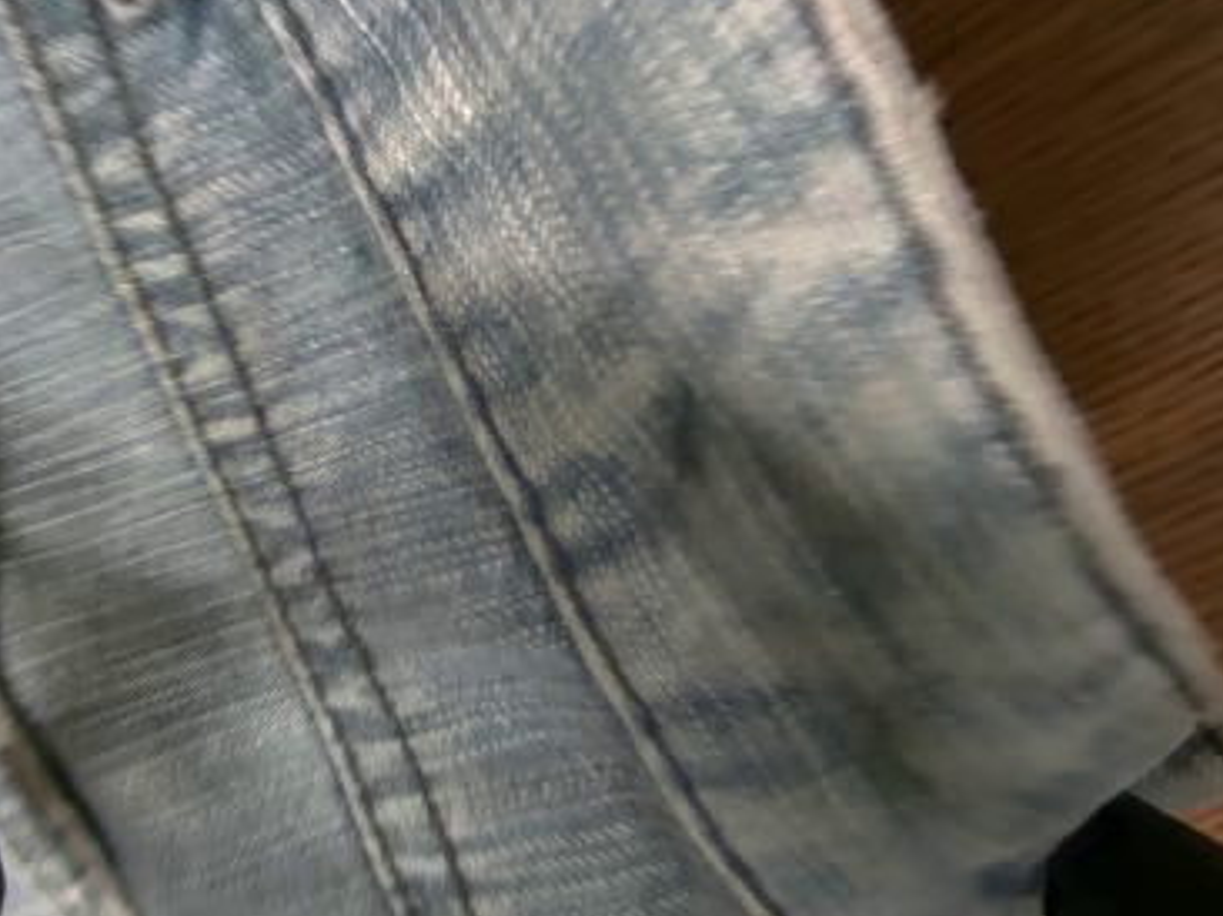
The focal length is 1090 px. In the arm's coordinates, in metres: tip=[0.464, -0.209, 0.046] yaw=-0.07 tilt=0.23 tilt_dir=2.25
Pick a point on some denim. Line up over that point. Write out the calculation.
Denim: pixel (255, 386)
Where the gripper would land: (573, 640)
Error right in the picture ≈ -0.038 m
Error up in the picture ≈ 0.029 m
Picture right, in the arm's axes = (cos(yaw), sin(yaw)) = (cos(-0.07), sin(-0.07)) = (0.998, -0.070)
Picture up, in the arm's axes = (-sin(yaw), cos(yaw)) = (0.070, 0.998)
Move = error right × picture right + error up × picture up = -0.038 × (0.998, -0.070) + 0.029 × (0.070, 0.998) = (-0.036, 0.032) m
Target = tip + move = (0.464, -0.209) + (-0.036, 0.032) = (0.428, -0.177) m
Distance to move = √((-0.036)² + 0.032²) = 0.048 m
Lined up already (within 0.02 m)? 0.048 ≥ 0.02, so no
